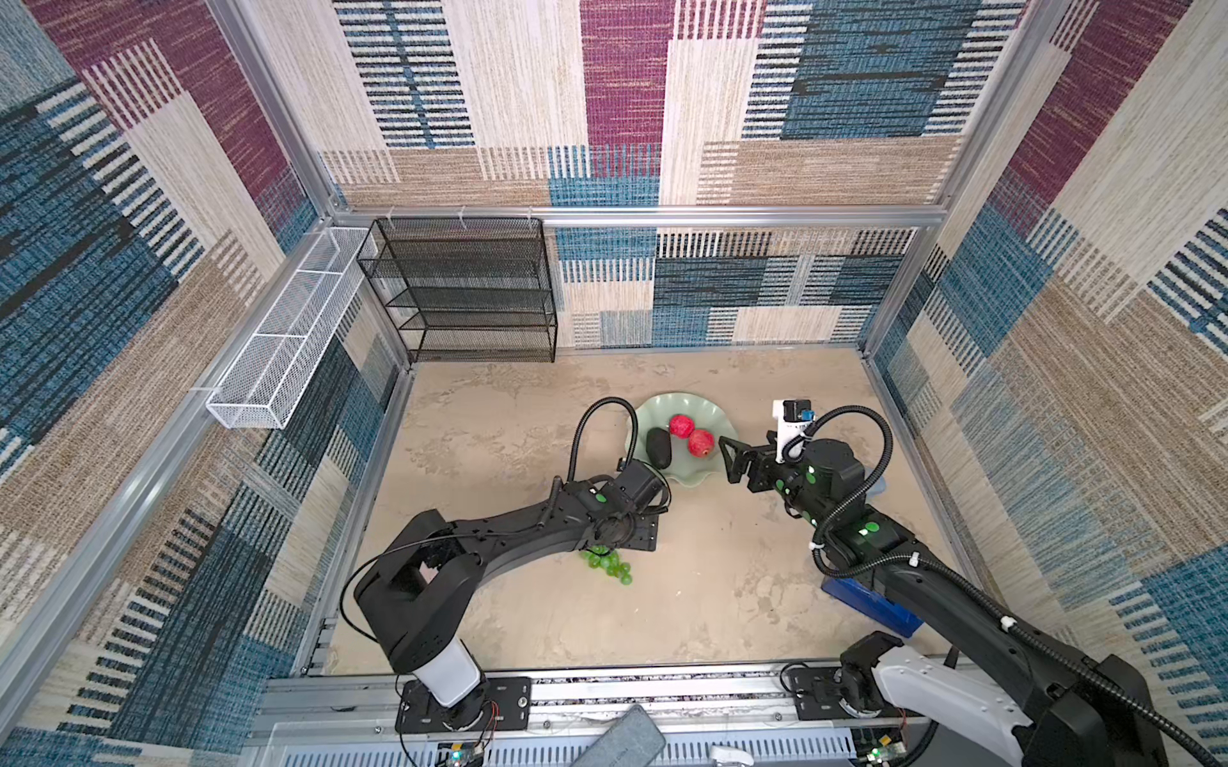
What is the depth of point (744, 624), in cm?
82.5
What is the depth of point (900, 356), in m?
1.16
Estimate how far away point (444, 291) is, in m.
1.13
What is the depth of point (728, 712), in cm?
74.3
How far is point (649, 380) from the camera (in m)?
1.18
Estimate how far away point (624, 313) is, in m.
1.19
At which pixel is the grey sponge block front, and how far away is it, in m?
(634, 741), 0.692 m
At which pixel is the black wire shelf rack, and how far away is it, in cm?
(453, 289), 112.4 cm
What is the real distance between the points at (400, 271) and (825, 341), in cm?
104.3
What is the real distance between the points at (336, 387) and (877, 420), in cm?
97.2
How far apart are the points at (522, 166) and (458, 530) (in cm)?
69.9
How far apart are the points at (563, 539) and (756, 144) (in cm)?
76.4
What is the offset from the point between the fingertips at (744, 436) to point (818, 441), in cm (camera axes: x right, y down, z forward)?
5.1, -0.8, -17.9
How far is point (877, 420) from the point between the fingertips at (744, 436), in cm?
22.5
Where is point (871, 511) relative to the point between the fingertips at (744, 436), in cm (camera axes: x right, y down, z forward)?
11.7, 8.2, -18.1
